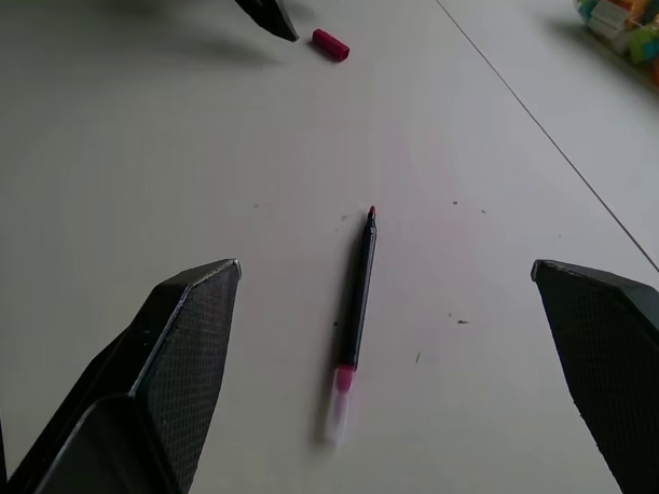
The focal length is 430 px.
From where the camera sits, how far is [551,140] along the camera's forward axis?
0.366 meters

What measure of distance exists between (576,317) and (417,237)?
189 millimetres

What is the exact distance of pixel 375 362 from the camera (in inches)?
8.60

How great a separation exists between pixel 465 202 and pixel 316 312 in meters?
0.142

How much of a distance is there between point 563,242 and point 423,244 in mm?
109

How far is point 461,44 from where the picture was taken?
1.401 ft

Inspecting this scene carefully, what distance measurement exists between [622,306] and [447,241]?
207 millimetres

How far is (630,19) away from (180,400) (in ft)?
1.735

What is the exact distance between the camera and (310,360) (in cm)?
21.2

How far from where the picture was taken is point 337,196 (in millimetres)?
278

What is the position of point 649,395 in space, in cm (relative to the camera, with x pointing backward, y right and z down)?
(-6.5, 4.9, 2.3)

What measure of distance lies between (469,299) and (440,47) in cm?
27.8

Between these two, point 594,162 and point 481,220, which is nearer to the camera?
point 481,220

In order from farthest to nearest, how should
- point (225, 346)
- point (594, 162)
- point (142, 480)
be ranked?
point (594, 162) > point (225, 346) > point (142, 480)

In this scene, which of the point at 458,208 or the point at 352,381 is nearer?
the point at 352,381

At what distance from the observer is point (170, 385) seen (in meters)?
0.065

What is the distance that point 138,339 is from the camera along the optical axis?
64 mm

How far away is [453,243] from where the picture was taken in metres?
0.276

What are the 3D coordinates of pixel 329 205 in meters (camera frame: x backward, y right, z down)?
(-0.273, 0.000, -0.026)

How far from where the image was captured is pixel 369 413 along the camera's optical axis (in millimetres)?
202

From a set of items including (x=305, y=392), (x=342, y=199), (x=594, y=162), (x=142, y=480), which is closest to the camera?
(x=142, y=480)

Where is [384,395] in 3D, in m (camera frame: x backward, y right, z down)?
(-0.209, 0.027, 0.073)

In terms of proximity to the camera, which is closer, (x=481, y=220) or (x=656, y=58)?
(x=481, y=220)
